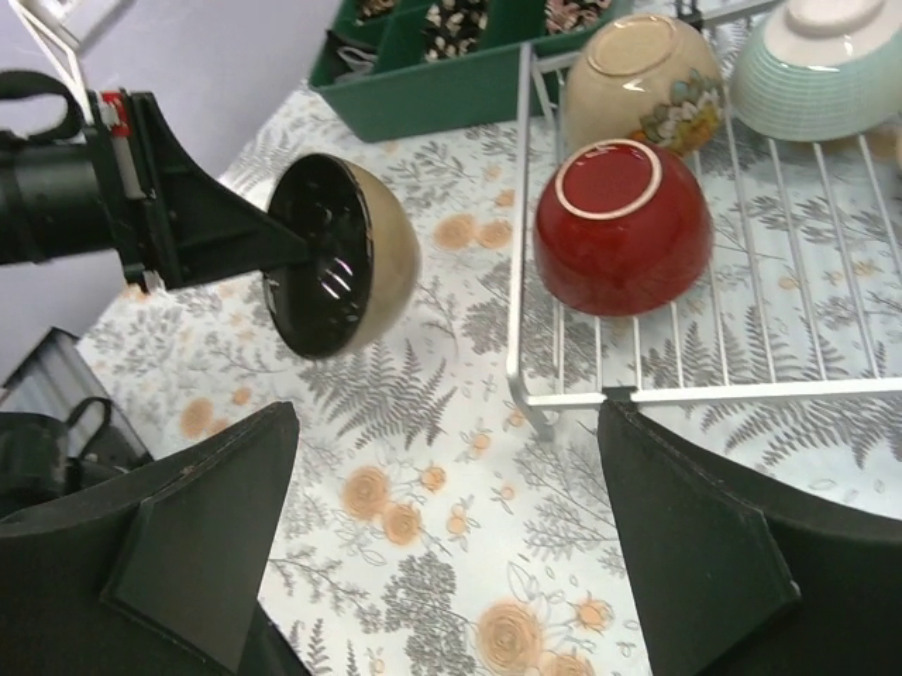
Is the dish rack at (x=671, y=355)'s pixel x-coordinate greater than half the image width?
Yes.
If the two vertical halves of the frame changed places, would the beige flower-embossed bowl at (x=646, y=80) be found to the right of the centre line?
No.
